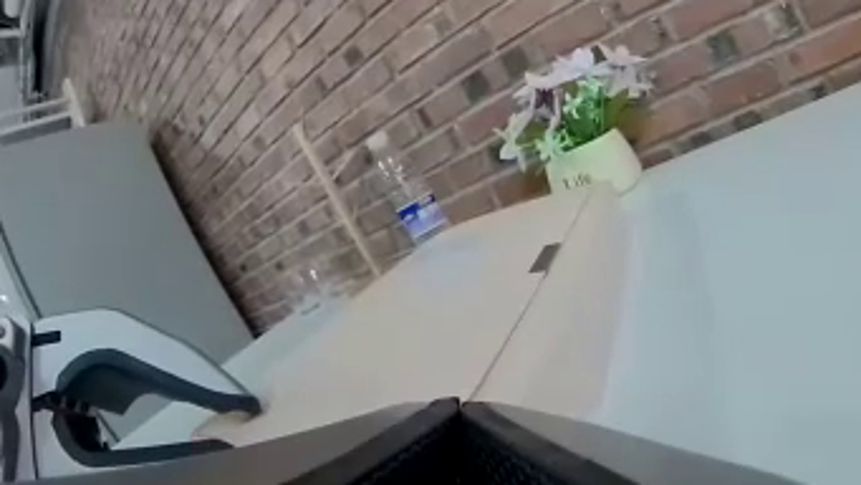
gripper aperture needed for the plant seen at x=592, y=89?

roughly 10.1 cm

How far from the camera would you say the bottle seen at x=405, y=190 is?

roughly 55.0 cm

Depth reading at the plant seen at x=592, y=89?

roughly 43.1 cm

